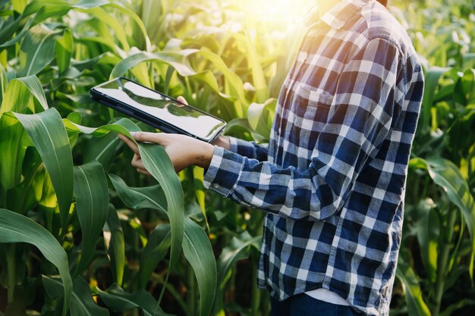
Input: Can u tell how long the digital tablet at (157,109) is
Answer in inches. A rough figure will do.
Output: 10 in
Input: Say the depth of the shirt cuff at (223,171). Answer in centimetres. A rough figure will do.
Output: 155 cm
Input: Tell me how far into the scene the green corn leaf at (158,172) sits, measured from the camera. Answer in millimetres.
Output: 1523 mm
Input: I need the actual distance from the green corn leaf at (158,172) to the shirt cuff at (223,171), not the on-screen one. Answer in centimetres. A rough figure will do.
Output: 12 cm
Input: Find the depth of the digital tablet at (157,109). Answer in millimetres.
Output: 1683 mm
